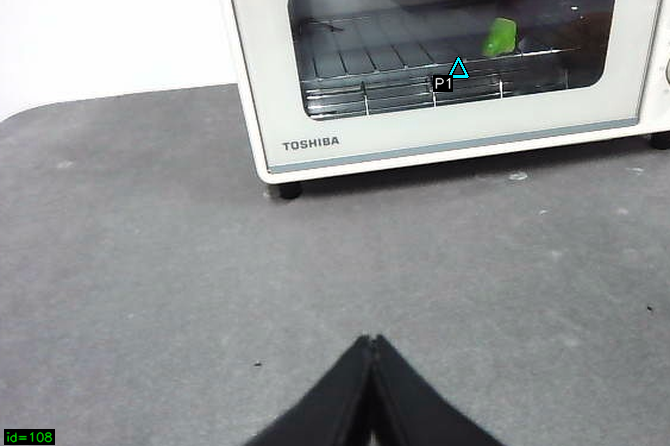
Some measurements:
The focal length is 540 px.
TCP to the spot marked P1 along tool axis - 30.2 cm
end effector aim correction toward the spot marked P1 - Right by 6.2 cm, up by 5.4 cm
